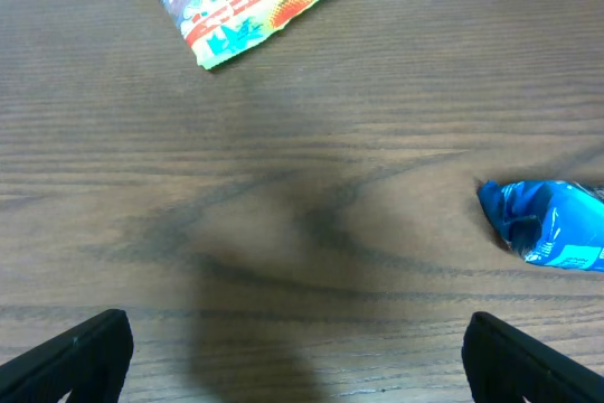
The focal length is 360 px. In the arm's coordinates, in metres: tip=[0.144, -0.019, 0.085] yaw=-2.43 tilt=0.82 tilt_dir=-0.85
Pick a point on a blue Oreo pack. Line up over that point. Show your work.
Blue Oreo pack: pixel (574, 225)
Going straight down, the gripper lands at: (293, 335)
Gap right in the picture: about 0.128 m
Gap up in the picture: about 0.046 m
Picture right, in the arm's axes = (cos(yaw), sin(yaw)) = (cos(-2.43), sin(-2.43)) = (-0.757, -0.653)
Picture up, in the arm's axes = (-sin(yaw), cos(yaw)) = (0.653, -0.757)
Move = gap right * picture right + gap up * picture up = 0.128 * (-0.757, -0.653) + 0.046 * (0.653, -0.757) = (-0.067, -0.118) m
Target = tip + move = (0.144, -0.019) + (-0.067, -0.118) = (0.077, -0.137) m
Length of the move = sqrt((-0.067)^2 + (-0.118)^2) = 0.136 m
Lined up already (within 0.02 m)? 0.136 >= 0.02, so no
